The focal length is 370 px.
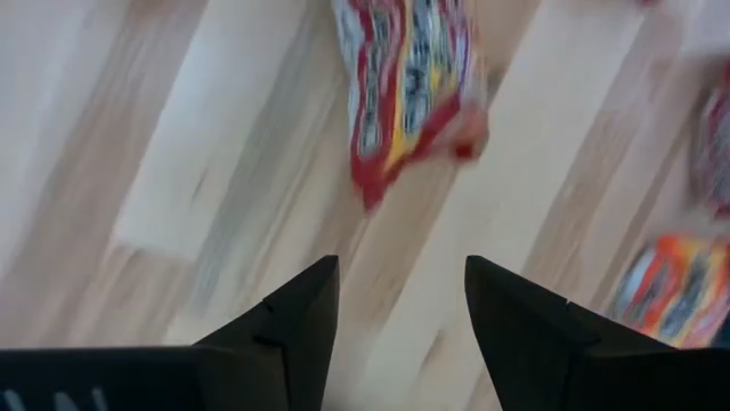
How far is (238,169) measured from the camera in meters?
0.208

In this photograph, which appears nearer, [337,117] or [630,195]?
[337,117]

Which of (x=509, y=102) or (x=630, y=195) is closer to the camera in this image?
(x=509, y=102)

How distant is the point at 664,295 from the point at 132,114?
402mm

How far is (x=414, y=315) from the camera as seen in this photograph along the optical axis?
0.266 m

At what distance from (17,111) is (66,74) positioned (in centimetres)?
2.8

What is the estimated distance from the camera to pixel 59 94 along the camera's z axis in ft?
0.575

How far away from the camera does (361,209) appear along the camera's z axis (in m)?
0.236

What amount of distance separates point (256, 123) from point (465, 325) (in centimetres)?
20.9

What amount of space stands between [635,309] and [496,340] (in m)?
0.308

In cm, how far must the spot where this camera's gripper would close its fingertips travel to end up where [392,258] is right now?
14.2

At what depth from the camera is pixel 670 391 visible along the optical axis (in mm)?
43

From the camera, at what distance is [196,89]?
19.3 centimetres

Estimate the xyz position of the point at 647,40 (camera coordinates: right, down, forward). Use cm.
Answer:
(21.5, -13.0, 28.1)

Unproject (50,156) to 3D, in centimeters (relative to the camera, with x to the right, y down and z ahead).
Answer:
(-15.6, -2.6, 17.9)

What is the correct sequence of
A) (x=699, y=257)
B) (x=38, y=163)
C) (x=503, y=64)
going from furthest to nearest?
(x=699, y=257)
(x=503, y=64)
(x=38, y=163)

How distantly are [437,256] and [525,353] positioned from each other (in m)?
0.188

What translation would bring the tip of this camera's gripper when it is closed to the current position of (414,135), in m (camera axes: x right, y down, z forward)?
(0.010, -0.052, 0.055)

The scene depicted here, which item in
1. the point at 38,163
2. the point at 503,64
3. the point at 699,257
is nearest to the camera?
the point at 38,163

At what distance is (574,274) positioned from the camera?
1.012ft

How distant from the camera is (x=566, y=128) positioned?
0.901ft

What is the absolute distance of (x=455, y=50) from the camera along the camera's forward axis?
7.19 inches

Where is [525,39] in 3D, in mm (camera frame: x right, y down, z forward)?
(106, -115, 248)

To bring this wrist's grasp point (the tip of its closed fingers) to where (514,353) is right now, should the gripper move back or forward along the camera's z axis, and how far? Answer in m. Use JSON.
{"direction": "back", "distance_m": 0.032}

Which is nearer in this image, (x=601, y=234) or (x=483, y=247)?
(x=483, y=247)

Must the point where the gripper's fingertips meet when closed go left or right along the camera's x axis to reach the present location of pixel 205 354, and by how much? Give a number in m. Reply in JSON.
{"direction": "left", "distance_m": 0.026}

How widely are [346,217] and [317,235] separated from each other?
21 millimetres
